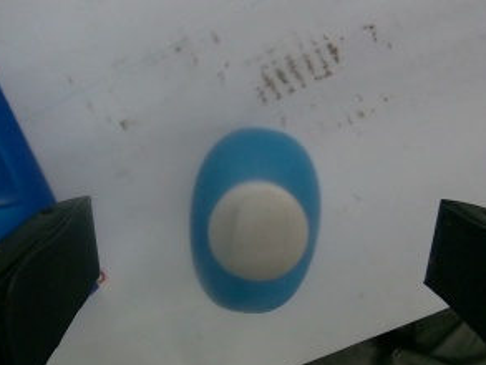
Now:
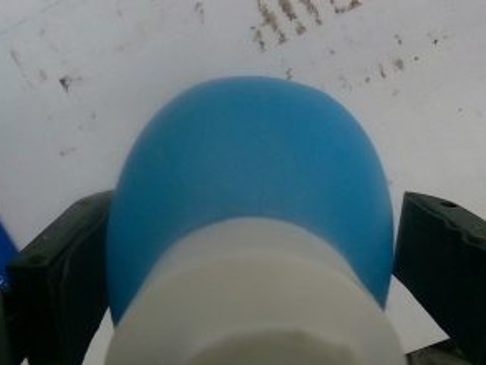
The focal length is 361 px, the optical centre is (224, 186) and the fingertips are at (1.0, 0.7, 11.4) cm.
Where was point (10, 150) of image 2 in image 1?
[80, 172]
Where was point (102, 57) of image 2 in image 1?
[151, 107]
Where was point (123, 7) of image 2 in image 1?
[168, 74]
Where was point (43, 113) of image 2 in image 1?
[107, 146]
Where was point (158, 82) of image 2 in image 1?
[190, 125]
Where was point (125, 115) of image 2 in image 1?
[165, 148]
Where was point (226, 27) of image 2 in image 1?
[239, 88]
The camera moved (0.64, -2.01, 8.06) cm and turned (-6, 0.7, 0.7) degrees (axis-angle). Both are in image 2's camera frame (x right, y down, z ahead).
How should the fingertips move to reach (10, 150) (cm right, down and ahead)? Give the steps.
Same point in image 1: (80, 172)
Lens distortion: small
Without the rotation = (80, 172) rotated by (6, -0.7, -0.7) degrees = (73, 136)
Shift in x = 73 - 10 = 63 px
Pixels from centre = 73 - 224 = -151 px
Depth = (focal length · move right - pixels from centre · move ahead) / shift = (361 · 0.64 - (-151) · 8.06) / 63 = (231.04 - (-1217.06)) / 63 = 1448.1 / 63 = 23.0 cm
Right of the camera = (x - centre x) · depth / focal length = (10 - 224) · 23.0 / 361 = -13.6 cm
Down from the camera = (y - centre y) · depth / focal length = (150 - 186) · 23.0 / 361 = -2.3 cm
Offset = (right, down, depth) - fingertips = (-13.6, -2.3, 23.0) - (1.0, 0.7, 11.4) = (-14.6, -3.0, 11.6) cm
Between the fingers? no
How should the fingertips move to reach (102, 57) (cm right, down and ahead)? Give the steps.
Same point in image 1: (151, 107)
Lens distortion: small
Without the rotation = (151, 107) rotated by (6, -0.7, -0.7) degrees = (143, 67)
Shift in x = 143 - 102 = 41 px
Pixels from centre = 143 - 224 = -81 px
Depth = (focal length · move right - pixels from centre · move ahead) / shift = (361 · 0.64 - (-81) · 8.06) / 41 = (231.04 - (-652.86)) / 41 = 883.9 / 41 = 21.6 cm
Right of the camera = (x - centre x) · depth / focal length = (102 - 224) · 21.6 / 361 = -7.3 cm
Down from the camera = (y - centre y) · depth / focal length = (57 - 186) · 21.6 / 361 = -7.7 cm
Offset = (right, down, depth) - fingertips = (-7.3, -7.7, 21.6) - (1.0, 0.7, 11.4) = (-8.3, -8.4, 10.2) cm
Between the fingers? no
